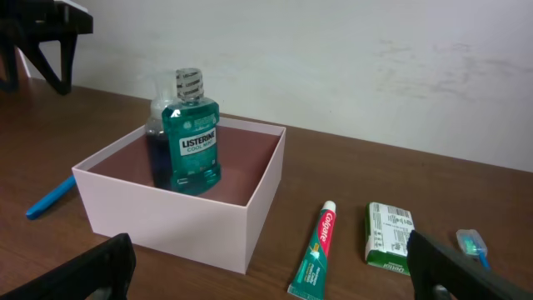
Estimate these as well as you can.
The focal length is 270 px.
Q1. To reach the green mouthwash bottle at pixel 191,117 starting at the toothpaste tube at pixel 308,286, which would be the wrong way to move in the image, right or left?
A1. right

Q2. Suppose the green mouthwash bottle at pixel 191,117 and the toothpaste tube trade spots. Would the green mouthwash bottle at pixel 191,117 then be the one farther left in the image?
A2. no

